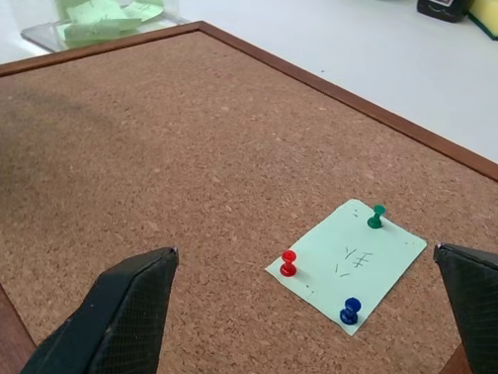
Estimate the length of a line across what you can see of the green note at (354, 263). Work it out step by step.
Actual span ~ 5.0 cm
Edges: (312, 229), (389, 291)
Span in pixels = sqrt((389 - 312)**2 + (291 - 229)**2) = 99 px
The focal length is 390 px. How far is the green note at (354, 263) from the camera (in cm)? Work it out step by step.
Distance = focal length * actual span / span in pixels = 390 * 5.0 / 99 = 19.7 cm
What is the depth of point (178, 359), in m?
0.151
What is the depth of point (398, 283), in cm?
18.7
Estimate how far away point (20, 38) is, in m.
0.394
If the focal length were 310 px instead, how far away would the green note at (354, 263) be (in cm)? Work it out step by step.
Distance = focal length * actual span / span in pixels = 310 * 5.0 / 99 = 15.7 cm
